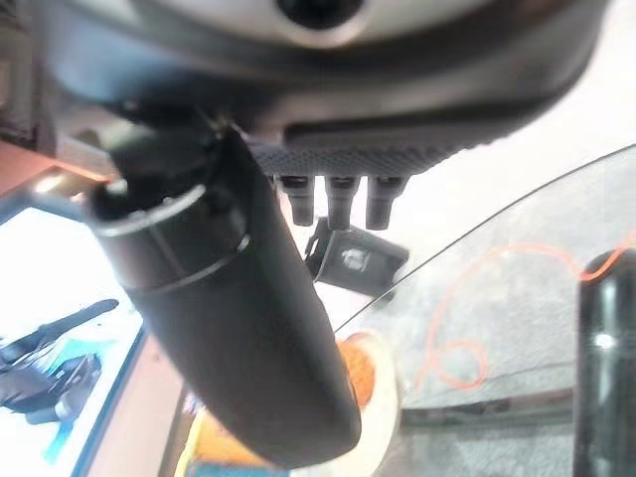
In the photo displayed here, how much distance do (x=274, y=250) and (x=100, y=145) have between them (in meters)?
0.040

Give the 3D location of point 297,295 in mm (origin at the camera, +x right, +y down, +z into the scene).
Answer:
(-5, 13, 79)

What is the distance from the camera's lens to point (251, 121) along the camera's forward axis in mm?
56

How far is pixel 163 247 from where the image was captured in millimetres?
60

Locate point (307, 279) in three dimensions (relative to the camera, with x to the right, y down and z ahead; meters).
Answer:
(-0.003, 0.009, 0.084)

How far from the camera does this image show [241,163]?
0.063m

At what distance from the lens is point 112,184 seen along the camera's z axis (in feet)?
0.203

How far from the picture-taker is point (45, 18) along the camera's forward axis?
4.0cm

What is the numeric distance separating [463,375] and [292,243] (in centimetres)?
71.9

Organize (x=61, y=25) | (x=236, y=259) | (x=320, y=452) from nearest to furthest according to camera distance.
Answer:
(x=61, y=25)
(x=236, y=259)
(x=320, y=452)

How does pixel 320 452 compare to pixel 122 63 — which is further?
pixel 320 452

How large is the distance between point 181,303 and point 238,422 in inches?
1.64

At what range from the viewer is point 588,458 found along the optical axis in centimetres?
21.3

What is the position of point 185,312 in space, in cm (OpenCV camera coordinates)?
(-3.0, 1.5, 6.8)

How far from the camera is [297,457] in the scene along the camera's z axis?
0.313 feet

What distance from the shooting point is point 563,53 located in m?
0.048

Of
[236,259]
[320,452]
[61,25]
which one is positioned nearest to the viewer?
[61,25]

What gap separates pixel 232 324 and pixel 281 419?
3.7 cm

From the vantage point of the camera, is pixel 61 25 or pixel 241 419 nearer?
pixel 61 25

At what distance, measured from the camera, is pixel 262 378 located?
8.0 centimetres

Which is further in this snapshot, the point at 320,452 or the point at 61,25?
the point at 320,452

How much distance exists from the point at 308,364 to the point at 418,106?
0.068m

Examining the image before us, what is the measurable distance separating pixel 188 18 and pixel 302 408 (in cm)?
9.2
